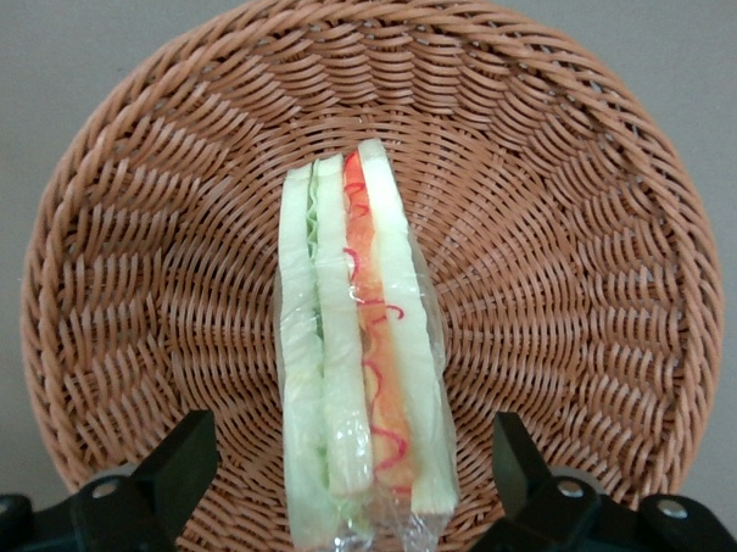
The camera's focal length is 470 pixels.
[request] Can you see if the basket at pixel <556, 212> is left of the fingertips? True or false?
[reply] False.
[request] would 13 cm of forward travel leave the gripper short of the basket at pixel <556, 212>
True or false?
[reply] False.
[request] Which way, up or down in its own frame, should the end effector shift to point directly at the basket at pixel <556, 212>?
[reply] Up.
